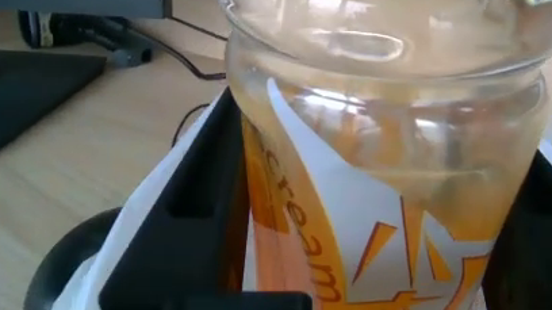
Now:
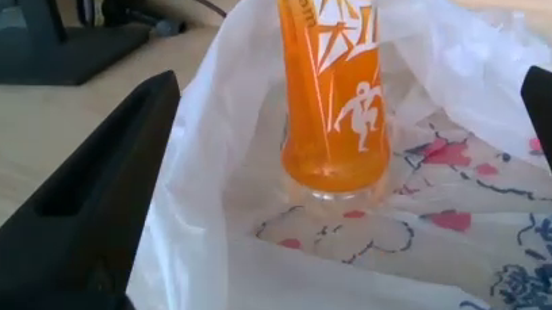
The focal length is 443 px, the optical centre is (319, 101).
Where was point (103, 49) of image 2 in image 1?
[36, 95]
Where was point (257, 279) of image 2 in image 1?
out of view
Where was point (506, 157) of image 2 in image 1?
out of view
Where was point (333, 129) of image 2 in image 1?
out of view
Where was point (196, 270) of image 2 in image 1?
out of view
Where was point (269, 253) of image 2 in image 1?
out of view
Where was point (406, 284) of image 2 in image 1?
out of view
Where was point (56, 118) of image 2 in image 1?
out of view
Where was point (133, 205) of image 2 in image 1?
on the gripper
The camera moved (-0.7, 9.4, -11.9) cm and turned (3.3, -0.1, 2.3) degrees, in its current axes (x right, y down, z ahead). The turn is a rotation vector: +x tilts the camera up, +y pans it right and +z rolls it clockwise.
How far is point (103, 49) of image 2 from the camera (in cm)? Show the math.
Same point in image 1: (36, 95)
Lens distortion: small
Without the rotation = (36, 95) rotated by (-3.3, 0.1, -2.3) degrees = (37, 132)
Shift in y = 132 - 49 = 83 px
Pixels from centre = 132 - 101 = 31 px
Depth = (focal length · move down - pixels from centre · move ahead) / shift = (443 · 9.4 - 31 · (-11.9)) / 83 = (4164.2 - (-368.9)) / 83 = 4533.1 / 83 = 54.6 cm
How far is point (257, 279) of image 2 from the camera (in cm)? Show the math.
Same point in image 1: out of view, so can't triangulate
Depth ≈ 21.7 cm
